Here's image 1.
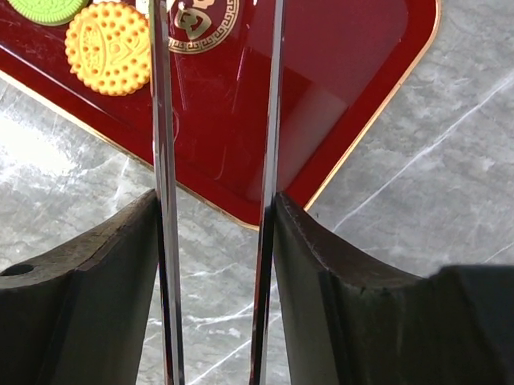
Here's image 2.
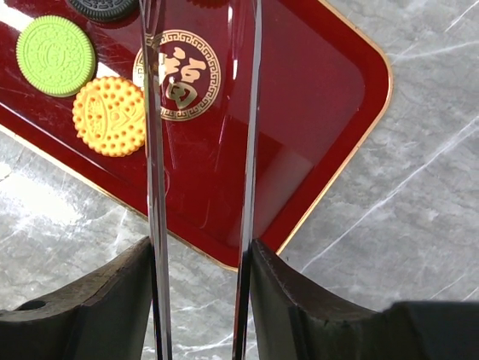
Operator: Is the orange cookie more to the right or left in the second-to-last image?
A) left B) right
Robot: A
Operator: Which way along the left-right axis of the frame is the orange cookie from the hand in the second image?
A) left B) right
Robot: A
